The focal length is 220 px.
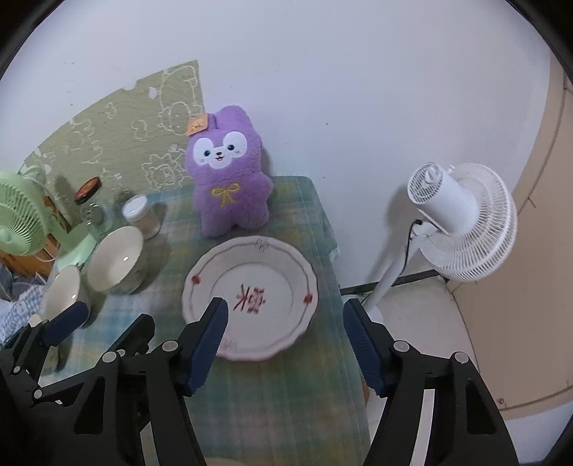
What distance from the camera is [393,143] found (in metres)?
0.42

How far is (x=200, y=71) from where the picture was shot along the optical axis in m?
0.27

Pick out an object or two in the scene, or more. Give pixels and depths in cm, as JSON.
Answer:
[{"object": "white floor fan", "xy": [461, 219], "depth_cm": 34.4}]

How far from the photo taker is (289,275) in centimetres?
29.8

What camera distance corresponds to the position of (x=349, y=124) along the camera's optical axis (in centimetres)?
38.8

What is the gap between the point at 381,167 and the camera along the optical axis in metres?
0.48

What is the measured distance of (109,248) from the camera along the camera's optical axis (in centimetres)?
29.4

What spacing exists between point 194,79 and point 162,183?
24.9 cm

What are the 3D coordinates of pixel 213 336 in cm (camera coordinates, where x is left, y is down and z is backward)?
(3.3, 4.2, -9.3)

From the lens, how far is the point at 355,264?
2.654 feet

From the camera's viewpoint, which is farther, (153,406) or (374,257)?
(374,257)

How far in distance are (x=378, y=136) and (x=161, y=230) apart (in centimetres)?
49.5

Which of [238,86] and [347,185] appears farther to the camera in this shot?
[347,185]

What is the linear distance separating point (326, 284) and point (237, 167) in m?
0.22

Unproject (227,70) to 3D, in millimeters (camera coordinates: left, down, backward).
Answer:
(99, -299, -279)

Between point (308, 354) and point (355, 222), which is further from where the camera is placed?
point (355, 222)

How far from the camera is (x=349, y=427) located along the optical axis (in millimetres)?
179

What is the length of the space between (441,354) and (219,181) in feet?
3.86
